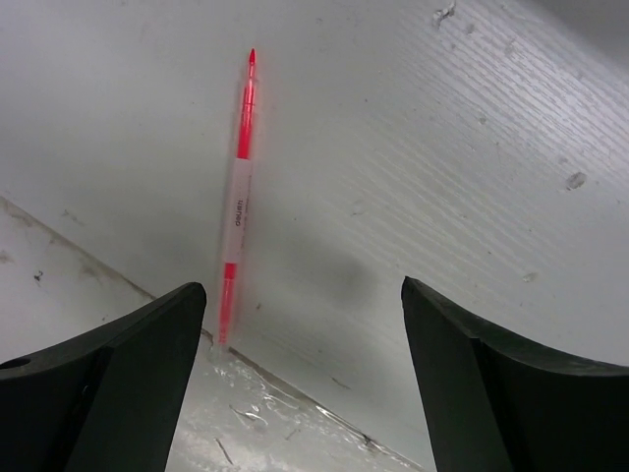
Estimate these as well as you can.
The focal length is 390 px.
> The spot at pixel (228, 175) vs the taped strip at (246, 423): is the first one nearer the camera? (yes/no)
yes
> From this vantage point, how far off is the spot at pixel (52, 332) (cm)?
Maybe 20.7 centimetres.
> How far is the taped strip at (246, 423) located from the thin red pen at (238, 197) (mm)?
That's roughly 122 millimetres.
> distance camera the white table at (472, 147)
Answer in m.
Roughly 0.166 metres.
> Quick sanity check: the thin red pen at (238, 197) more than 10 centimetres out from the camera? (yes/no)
yes
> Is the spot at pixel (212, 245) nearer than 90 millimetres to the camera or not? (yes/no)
no
